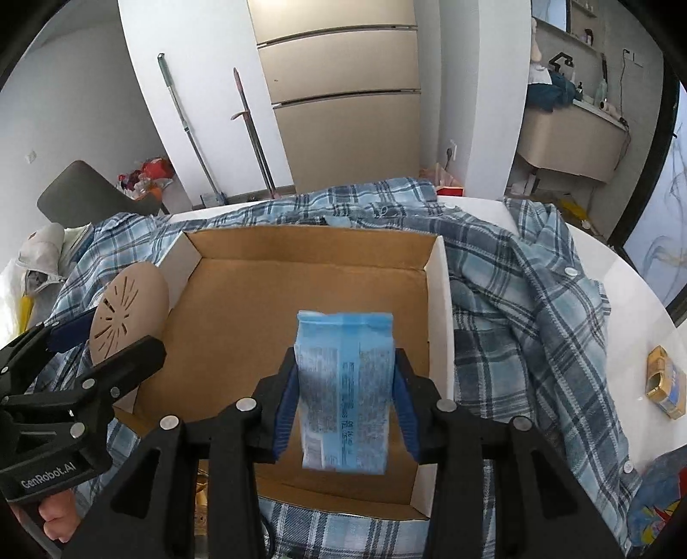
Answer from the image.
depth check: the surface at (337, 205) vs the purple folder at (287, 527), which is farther Can't see any purple folder.
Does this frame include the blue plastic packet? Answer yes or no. Yes.
